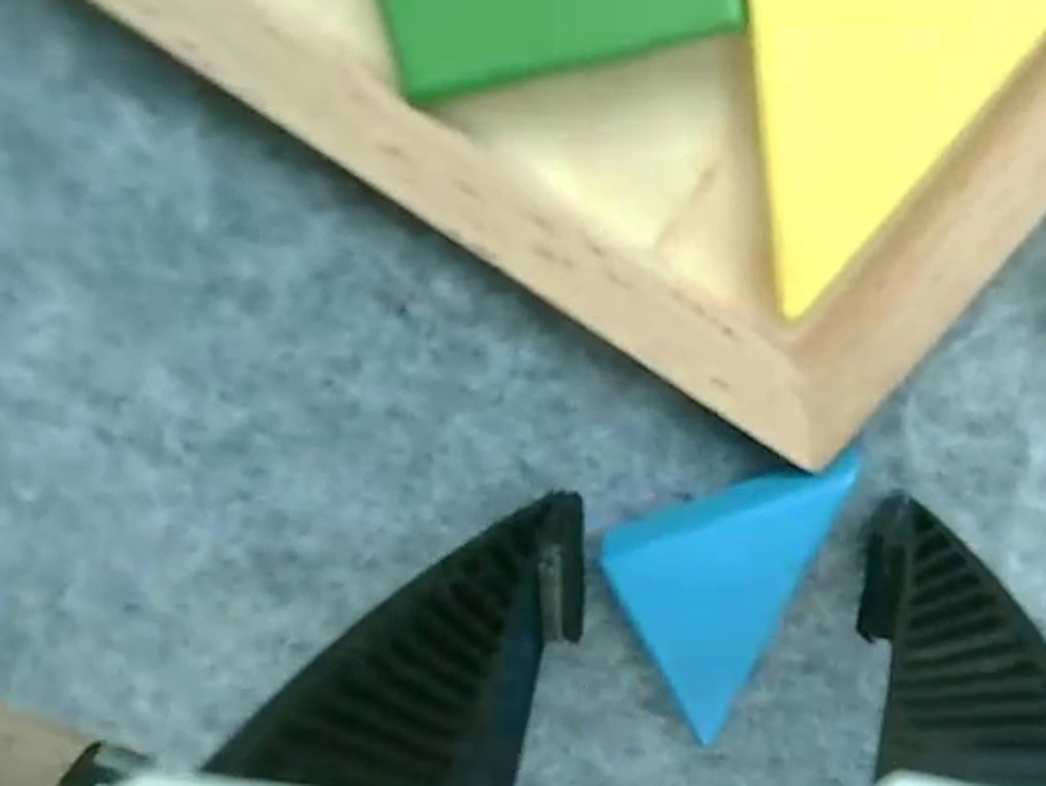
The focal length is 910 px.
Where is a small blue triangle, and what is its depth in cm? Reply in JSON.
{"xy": [705, 572], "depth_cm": 11.2}
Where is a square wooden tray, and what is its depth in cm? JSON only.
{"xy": [606, 186], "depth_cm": 10.1}
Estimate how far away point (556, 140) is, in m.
0.099
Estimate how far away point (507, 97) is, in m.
0.098
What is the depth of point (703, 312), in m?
0.100
